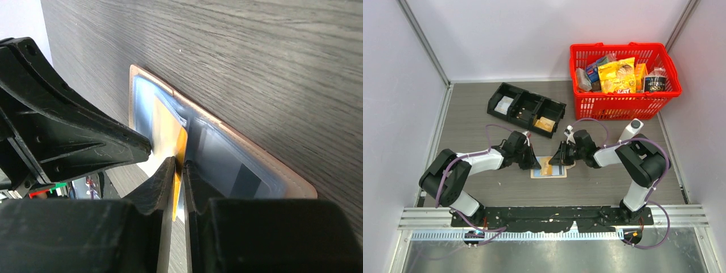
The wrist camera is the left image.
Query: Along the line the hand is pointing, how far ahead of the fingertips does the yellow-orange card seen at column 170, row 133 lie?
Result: Close to 2.2 centimetres.
